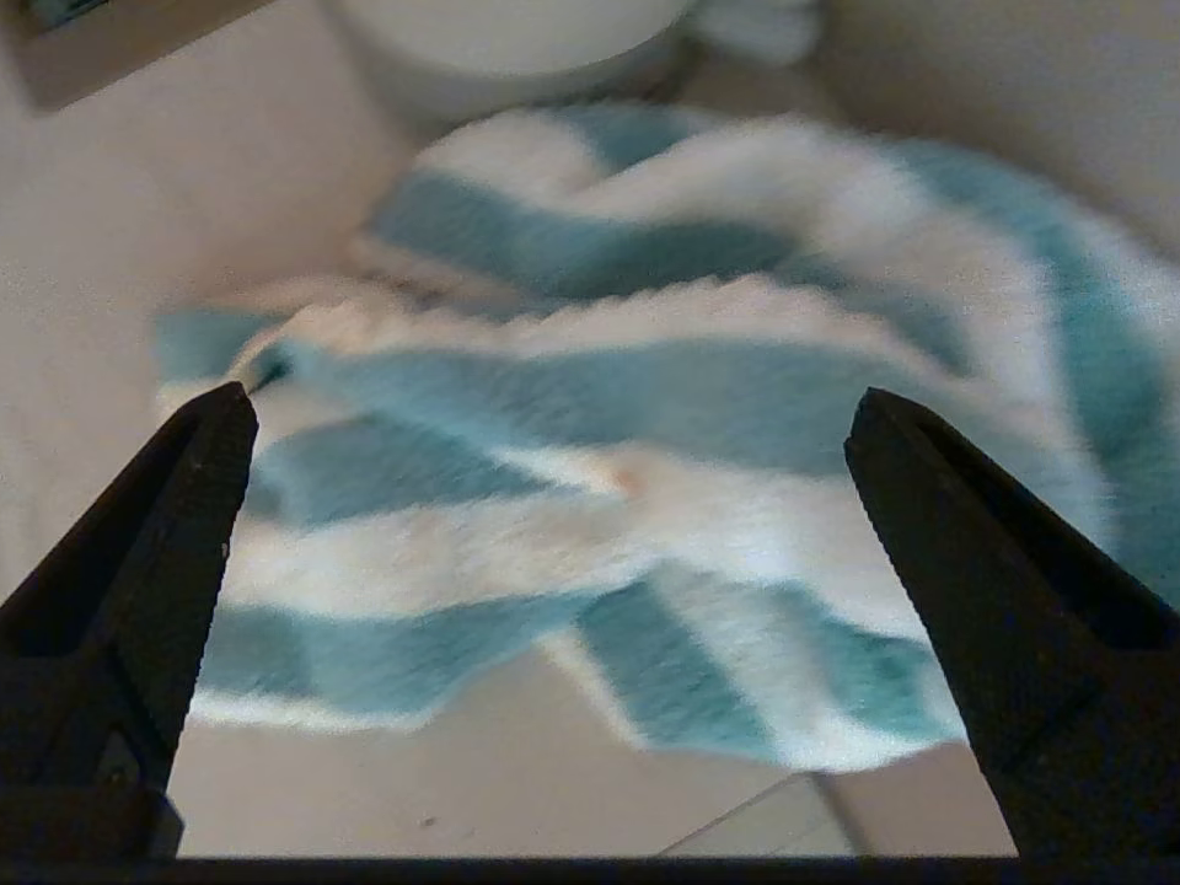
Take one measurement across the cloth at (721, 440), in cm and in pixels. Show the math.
Actual size ~ 18.3 cm
Endpoints: (698, 748), (747, 121)
Size in pixels = sqrt((747 - 698)**2 + (748 - 121)**2) = 629 px
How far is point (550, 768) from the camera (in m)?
0.246
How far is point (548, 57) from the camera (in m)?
0.250
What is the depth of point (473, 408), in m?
0.229
